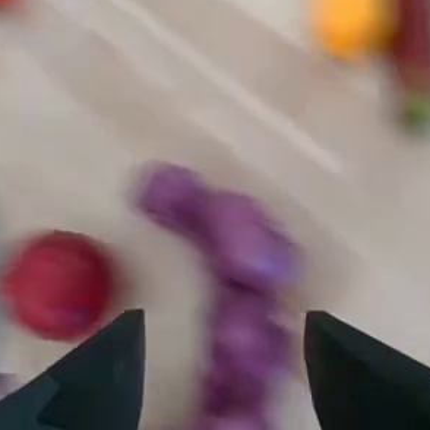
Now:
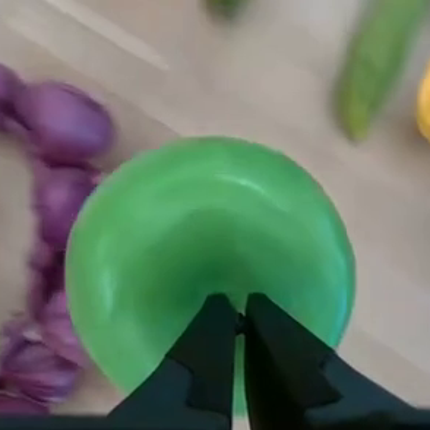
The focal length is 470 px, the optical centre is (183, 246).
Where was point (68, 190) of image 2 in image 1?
[250, 331]
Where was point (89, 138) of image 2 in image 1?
[275, 273]
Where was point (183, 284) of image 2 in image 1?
out of view
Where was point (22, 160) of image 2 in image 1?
[191, 254]
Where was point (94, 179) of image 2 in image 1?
[276, 319]
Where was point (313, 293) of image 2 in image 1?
out of view
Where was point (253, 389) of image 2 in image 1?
on the gripper
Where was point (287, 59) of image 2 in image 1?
out of view
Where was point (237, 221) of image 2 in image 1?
out of view
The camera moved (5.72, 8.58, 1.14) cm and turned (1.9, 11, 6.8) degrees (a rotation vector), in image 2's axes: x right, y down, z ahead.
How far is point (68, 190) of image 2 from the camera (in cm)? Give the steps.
In image 1: (250, 331)
Lens distortion: small
With the camera's turn undone = (250, 331) rotated by (-1.9, -11, -6.8) degrees = (170, 343)
Disparity in y = 343 - 190 = 153 px
Pixels from centre = 343 - 246 = 97 px
Depth = (focal length · move down - pixels from centre · move ahead) / disparity = (470 · 8.58 - 97 · 1.14) / 153 = (4032.6 - 110.58) / 153 = 3922.02 / 153 = 25.6 cm
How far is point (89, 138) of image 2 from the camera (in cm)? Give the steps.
In image 1: (275, 273)
Lens distortion: small
With the camera's turn undone = (275, 273) rotated by (-1.9, -11, -6.8) degrees = (187, 282)
Disparity in y = 282 - 138 = 144 px
Pixels from centre = 282 - 246 = 36 px
Depth = (focal length · move down - pixels from centre · move ahead) / disparity = (470 · 8.58 - 36 · 1.14) / 144 = (4032.6 - 41.04) / 144 = 3991.56 / 144 = 27.7 cm
